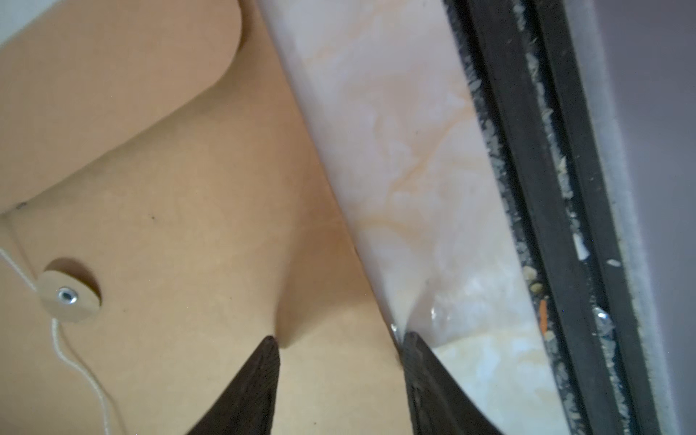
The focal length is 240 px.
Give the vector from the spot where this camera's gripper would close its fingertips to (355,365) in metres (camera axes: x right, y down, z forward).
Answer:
(0.006, 0.011, 0.008)

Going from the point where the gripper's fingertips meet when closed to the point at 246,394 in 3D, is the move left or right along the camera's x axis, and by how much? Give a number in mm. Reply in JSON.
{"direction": "left", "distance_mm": 26}

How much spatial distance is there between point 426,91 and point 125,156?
10.8 centimetres

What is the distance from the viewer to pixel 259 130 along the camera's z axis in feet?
0.276

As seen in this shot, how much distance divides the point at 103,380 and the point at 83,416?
0.091 feet

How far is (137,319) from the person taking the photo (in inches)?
4.26

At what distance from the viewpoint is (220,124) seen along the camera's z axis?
0.084 metres

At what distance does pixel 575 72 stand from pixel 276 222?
11.0 cm

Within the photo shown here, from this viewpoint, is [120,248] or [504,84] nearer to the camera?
[504,84]

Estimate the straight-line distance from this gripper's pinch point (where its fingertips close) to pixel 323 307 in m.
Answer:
0.016

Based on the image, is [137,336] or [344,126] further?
[137,336]

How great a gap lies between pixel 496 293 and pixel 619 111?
0.222 feet

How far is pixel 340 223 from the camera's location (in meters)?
0.091

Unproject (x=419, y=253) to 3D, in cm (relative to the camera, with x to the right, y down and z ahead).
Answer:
(2.9, 1.5, 8.8)

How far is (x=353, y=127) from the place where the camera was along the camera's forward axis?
0.264 feet

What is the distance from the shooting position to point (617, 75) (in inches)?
2.96

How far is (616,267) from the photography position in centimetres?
9.3

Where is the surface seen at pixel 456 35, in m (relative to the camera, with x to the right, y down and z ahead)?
(0.038, -0.052, 0.078)

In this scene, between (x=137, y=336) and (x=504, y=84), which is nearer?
(x=504, y=84)

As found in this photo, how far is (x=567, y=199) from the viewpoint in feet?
0.287

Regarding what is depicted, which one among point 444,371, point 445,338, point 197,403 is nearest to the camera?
point 444,371

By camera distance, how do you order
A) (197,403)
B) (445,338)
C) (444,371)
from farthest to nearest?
1. (197,403)
2. (445,338)
3. (444,371)

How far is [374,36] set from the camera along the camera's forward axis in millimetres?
75

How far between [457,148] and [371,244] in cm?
4.2

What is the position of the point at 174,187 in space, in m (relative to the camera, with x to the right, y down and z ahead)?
(-0.062, -0.008, 0.091)

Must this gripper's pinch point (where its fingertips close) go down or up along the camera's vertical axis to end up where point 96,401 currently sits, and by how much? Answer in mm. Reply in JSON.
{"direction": "down", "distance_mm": 40}

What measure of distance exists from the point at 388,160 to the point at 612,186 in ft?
0.262
